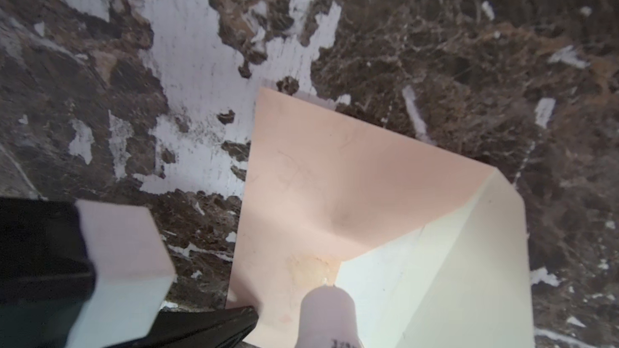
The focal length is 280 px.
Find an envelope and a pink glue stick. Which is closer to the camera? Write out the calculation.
Envelope: at (317, 189), depth ≈ 14.7 cm
Pink glue stick: at (325, 339), depth ≈ 9.4 cm
Compare the depths: 9.4 < 14.7
Closer: pink glue stick
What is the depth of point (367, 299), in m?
0.169
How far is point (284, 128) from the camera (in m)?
0.138
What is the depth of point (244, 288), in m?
0.180
